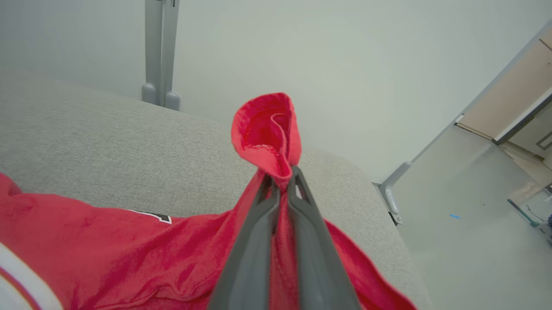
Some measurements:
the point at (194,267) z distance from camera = 18.2 cm
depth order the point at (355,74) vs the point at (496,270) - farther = The point at (496,270)
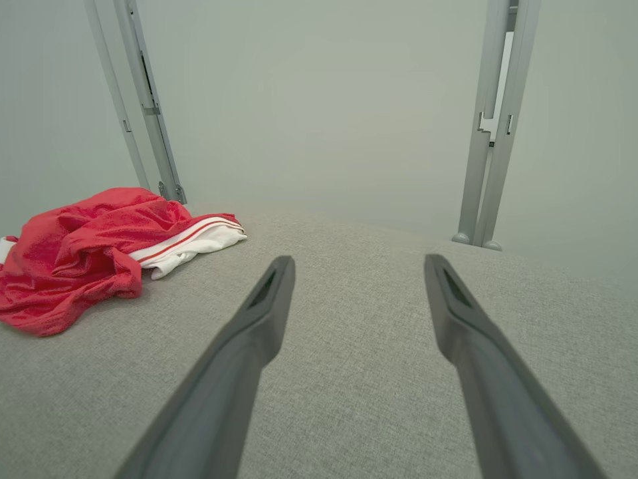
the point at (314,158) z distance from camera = 87.0 cm
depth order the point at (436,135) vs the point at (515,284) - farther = The point at (436,135)
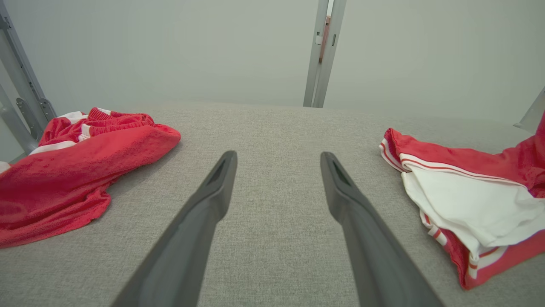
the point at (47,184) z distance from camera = 18.3 cm
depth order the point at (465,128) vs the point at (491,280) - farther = The point at (465,128)
